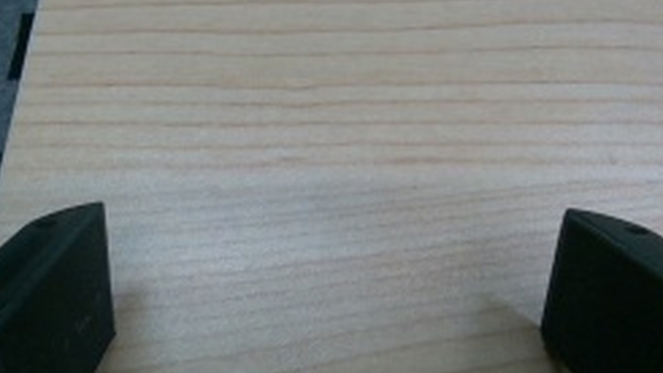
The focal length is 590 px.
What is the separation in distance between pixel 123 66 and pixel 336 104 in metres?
0.048

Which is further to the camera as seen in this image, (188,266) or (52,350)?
(188,266)

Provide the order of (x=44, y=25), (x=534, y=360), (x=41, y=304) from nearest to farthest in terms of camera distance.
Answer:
(x=41, y=304), (x=534, y=360), (x=44, y=25)

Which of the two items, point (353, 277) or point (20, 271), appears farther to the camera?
point (353, 277)

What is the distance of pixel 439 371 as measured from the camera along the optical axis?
100 mm

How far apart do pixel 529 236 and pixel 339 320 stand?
40 mm

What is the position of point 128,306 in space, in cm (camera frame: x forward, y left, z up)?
(10.1, 3.6, -2.2)

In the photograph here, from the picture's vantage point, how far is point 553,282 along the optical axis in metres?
0.091

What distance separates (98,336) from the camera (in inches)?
3.44

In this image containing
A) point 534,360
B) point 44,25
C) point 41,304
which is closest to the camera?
point 41,304

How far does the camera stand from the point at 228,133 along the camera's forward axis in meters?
0.121

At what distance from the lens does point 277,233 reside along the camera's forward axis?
0.111 metres

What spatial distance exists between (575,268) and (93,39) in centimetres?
11.0

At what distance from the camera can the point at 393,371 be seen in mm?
100

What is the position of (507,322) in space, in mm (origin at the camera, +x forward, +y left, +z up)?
(106, -31, -24)

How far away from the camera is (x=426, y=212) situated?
0.381 ft

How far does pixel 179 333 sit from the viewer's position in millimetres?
99

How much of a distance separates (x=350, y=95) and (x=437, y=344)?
5.6 centimetres

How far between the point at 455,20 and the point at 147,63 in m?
0.072

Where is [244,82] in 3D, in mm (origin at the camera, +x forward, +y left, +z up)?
(129, 19, 23)

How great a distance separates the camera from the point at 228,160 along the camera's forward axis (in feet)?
0.388

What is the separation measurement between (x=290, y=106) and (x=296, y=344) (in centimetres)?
5.2
